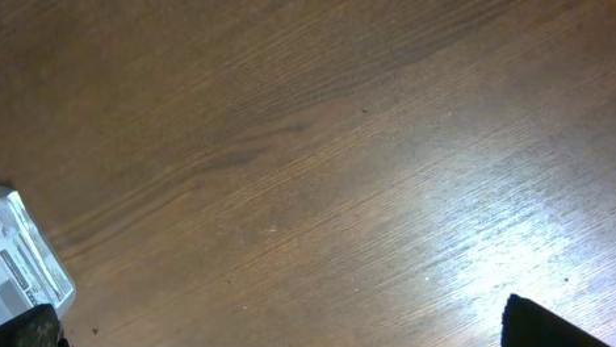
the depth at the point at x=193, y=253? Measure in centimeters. The camera depth at the point at x=193, y=253 is 34.1 cm.
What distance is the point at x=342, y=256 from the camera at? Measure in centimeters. The z-distance from the camera to the point at x=342, y=256 is 35.5 cm.
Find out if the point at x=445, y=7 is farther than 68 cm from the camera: No
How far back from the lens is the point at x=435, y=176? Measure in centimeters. Measured from the camera, the point at x=435, y=176 is 35.0 cm away.
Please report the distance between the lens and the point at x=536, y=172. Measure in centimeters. The z-distance from the camera to the point at x=536, y=172 is 35.7 cm.
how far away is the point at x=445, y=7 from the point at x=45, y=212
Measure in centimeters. The point at x=45, y=212 and the point at x=445, y=7 sit about 34.8 cm from each other.
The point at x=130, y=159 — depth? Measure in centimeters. Seen from the camera, the point at x=130, y=159 lies at a depth of 32.2 cm.
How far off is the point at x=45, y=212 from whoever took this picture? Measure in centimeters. In camera coordinates, the point at x=45, y=212 has a depth of 32.2 cm.
